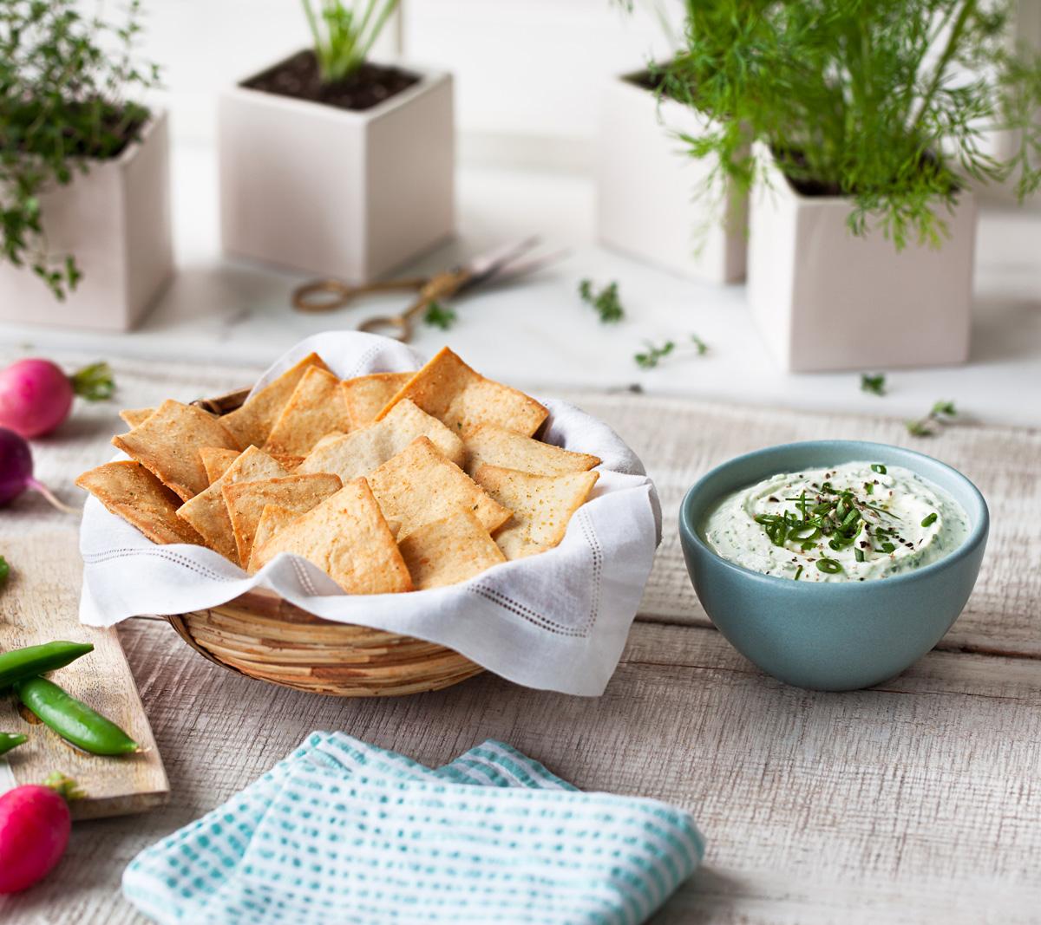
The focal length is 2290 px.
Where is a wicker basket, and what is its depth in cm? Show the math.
Pixel: (313, 642)
Endpoints: (166, 617), (457, 682)
Span in the image = √((457 - 166)² + (682 - 617)²) = 298 px
Actual span ≈ 11.3 cm
Distance from the camera = focal length × actual span / span in the image = 2290 × 11.3 / 298 = 86.8 cm
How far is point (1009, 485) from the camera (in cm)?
109.2
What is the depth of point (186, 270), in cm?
138.1
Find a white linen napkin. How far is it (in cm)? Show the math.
Pixel: (468, 618)
Endpoints: (80, 547), (646, 568)
Span in the image = √((646 - 80)² + (568 - 547)²) = 566 px
Actual span ≈ 21.5 cm
Distance from the camera = focal length × actual span / span in the image = 2290 × 21.5 / 566 = 87.0 cm
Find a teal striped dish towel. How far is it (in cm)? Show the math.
Pixel: (415, 845)
Endpoints: (131, 862), (702, 841)
Span in the image = √((702 - 131)² + (862 - 841)²) = 571 px
Actual span ≈ 20.3 cm
Distance from the camera = focal length × actual span / span in the image = 2290 × 20.3 / 571 = 81.4 cm
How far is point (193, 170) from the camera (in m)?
1.555
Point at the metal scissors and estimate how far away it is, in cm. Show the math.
Pixel: (423, 285)
Endpoints: (297, 310), (561, 256)
Span in the image = √((561 - 297)² + (310 - 256)²) = 269 px
Actual span ≈ 15.6 cm
Distance from the camera = focal length × actual span / span in the image = 2290 × 15.6 / 269 = 132.8 cm
